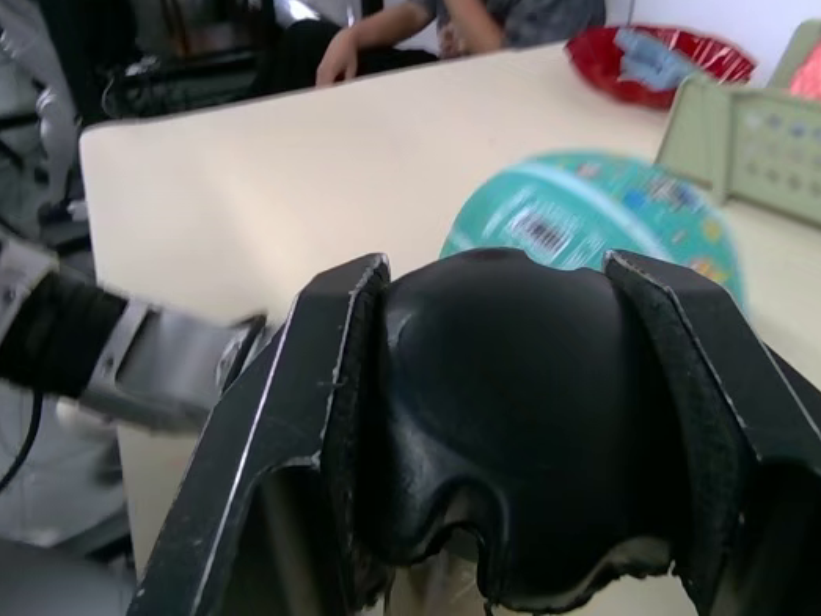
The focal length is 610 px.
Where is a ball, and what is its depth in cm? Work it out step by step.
Position in the image: (567, 208)
Opposite edges: (473, 196), (730, 239)
Size in the image = sqrt((730 - 473)^2 + (239 - 196)^2) = 261 px
Real size: about 14.0 cm
Depth = focal length * real size / size in the image = 610 * 14.0 / 261 = 32.7 cm
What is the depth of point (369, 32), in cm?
141.5
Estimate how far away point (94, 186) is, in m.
0.618
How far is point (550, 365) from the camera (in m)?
0.071
